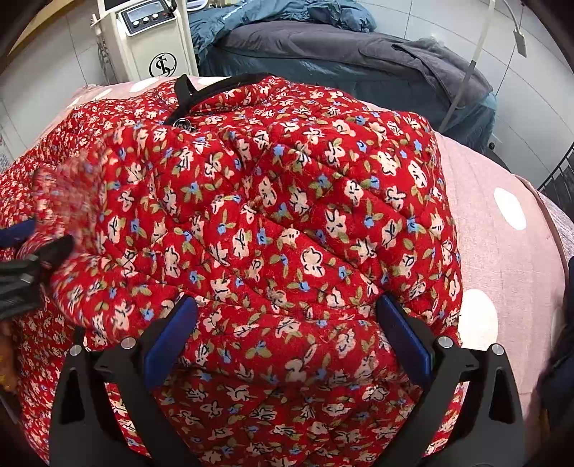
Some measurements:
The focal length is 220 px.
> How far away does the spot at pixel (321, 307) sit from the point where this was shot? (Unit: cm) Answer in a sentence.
The spot at pixel (321, 307) has a depth from the camera of 9.4 centimeters.
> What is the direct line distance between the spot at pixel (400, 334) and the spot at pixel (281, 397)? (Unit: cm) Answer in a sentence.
The segment joining the spot at pixel (400, 334) and the spot at pixel (281, 397) has a length of 6.1 centimeters.
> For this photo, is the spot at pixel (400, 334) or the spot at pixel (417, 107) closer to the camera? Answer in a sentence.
In the depth comparison of the spot at pixel (400, 334) and the spot at pixel (417, 107), the closer one is the spot at pixel (400, 334).
